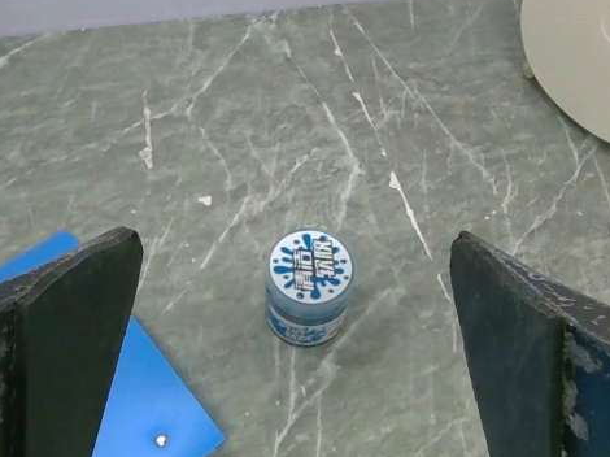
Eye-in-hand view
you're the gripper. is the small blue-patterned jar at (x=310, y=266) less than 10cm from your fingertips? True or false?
False

